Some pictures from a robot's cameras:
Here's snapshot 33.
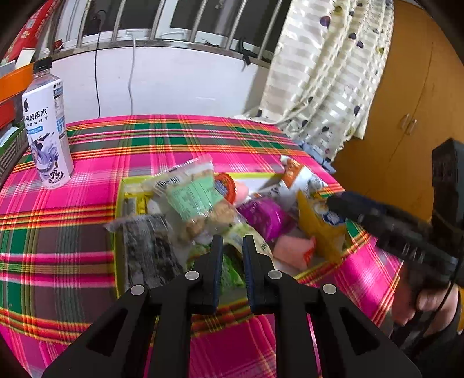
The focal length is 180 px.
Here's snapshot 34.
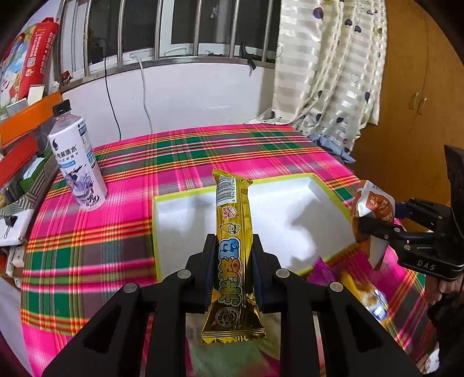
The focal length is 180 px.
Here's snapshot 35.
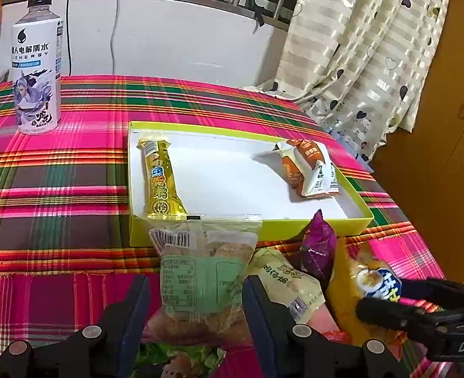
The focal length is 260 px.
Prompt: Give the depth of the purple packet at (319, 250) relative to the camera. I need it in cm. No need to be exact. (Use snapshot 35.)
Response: 20 cm

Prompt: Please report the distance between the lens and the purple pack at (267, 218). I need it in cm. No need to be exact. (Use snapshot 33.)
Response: 19 cm

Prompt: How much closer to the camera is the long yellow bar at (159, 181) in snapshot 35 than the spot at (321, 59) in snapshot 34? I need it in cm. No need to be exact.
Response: 26 cm

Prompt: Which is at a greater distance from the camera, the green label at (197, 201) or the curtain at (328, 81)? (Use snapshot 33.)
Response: The curtain

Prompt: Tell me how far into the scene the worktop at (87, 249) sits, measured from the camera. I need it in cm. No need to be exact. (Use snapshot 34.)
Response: 19 cm

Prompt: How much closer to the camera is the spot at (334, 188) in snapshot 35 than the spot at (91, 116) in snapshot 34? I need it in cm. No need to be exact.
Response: 15 cm

